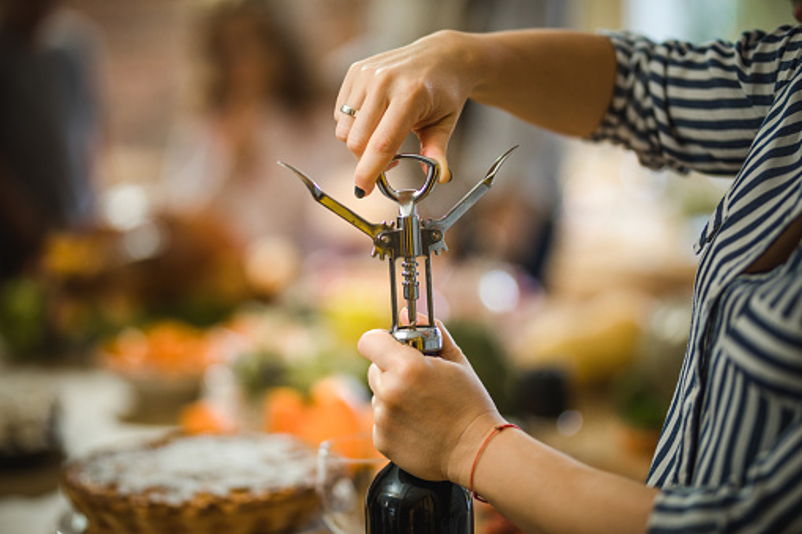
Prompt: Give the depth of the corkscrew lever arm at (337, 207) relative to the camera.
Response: 78.2 cm from the camera.

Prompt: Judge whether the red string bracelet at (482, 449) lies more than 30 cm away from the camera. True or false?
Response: True

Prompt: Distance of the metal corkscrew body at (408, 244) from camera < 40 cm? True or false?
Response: False

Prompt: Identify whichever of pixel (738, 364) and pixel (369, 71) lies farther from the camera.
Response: My answer is pixel (369, 71).

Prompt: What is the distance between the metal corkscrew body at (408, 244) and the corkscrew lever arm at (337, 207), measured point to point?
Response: approx 5.8 cm

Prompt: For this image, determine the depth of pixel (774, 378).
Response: Estimated at 69.2 cm.

